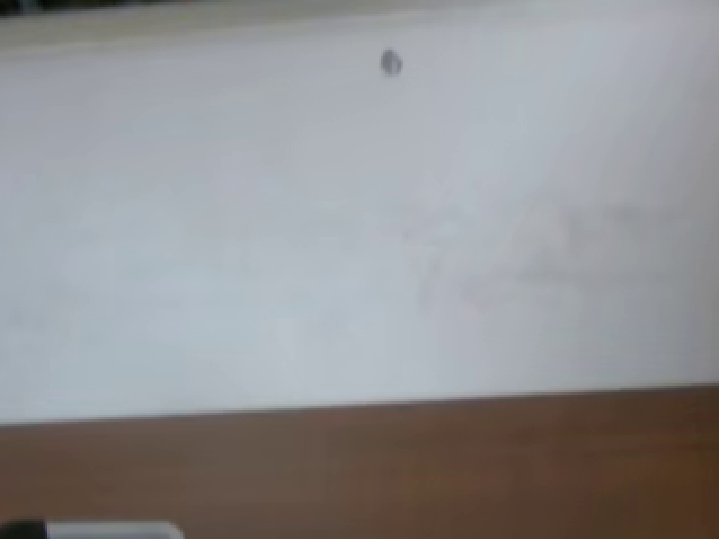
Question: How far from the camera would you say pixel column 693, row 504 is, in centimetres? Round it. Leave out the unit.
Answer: 57

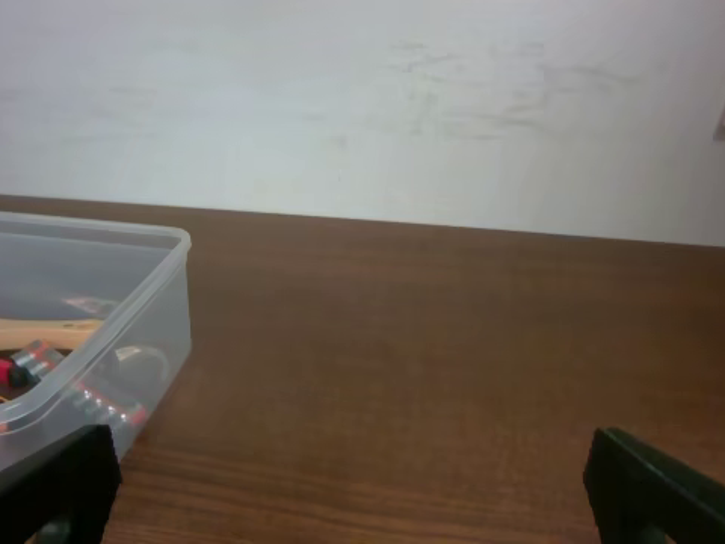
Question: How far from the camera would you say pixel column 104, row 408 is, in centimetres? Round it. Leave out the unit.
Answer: 26

